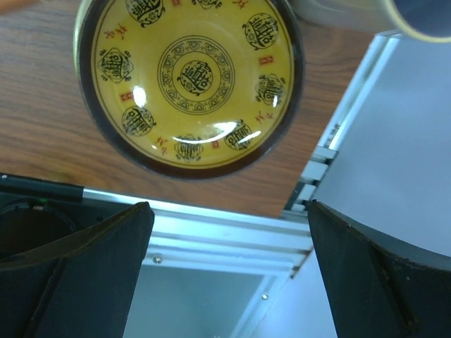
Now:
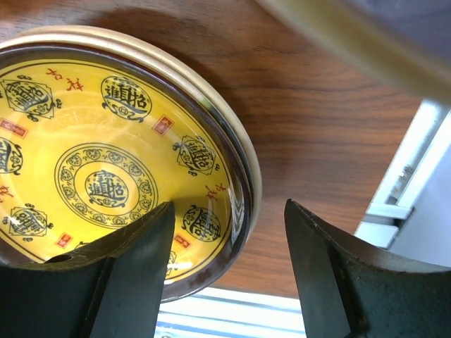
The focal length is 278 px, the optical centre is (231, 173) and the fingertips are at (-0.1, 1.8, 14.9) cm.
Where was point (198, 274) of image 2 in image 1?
[214, 170]
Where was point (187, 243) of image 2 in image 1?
[217, 145]
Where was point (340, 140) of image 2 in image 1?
[309, 95]
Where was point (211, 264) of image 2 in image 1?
[229, 165]
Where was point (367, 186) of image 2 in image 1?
[319, 128]
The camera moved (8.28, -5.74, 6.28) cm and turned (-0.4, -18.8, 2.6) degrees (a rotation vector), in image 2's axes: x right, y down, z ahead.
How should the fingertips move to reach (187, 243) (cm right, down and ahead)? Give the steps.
Same point in image 1: (217, 145)
Lens distortion: small
Corrected for the turn = (217, 145) rotated by (0.4, 18.8, -2.6) degrees = (309, 140)
Shift in x = 309 − 187 = 122 px
Pixels from centre = 309 − 231 = 78 px
Depth = (focal length × move right − pixels from centre × move ahead) / shift = (278 × 8.28 − 78 × 6.28) / 122 = (2301.84 − 489.84) / 122 = 1812 / 122 = 14.9 cm
Right of the camera = (x − centre x) × depth / focal length = (187 − 231) × 14.9 / 278 = -2.4 cm
Down from the camera = (y − centre y) × depth / focal length = (243 − 173) × 14.9 / 278 = 3.8 cm
Offset = (right, down, depth) − fingertips = (-2.4, 3.8, 14.9) − (-0.1, 1.8, 14.9) = (-2.3, 2.0, 0.0) cm
Between the fingers? maybe
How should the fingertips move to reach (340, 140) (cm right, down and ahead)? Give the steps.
Same point in image 1: (309, 95)
Lens distortion: small
Corrected for the turn = (309, 95) rotated by (0.4, 18.8, -2.6) degrees = (418, 73)
Shift in x = 418 − 340 = 78 px
Pixels from centre = 418 − 231 = 187 px
Depth = (focal length × move right − pixels from centre × move ahead) / shift = (278 × 8.28 − 187 × 6.28) / 78 = (2301.84 − 1174.36) / 78 = 1127.48 / 78 = 14.5 cm
Right of the camera = (x − centre x) × depth / focal length = (340 − 231) × 14.5 / 278 = 5.7 cm
Down from the camera = (y − centre y) × depth / focal length = (140 − 173) × 14.5 / 278 = -1.7 cm
Offset = (right, down, depth) − fingertips = (5.7, -1.7, 14.5) − (-0.1, 1.8, 14.9) = (5.8, -3.5, -0.4) cm
Between the fingers? no
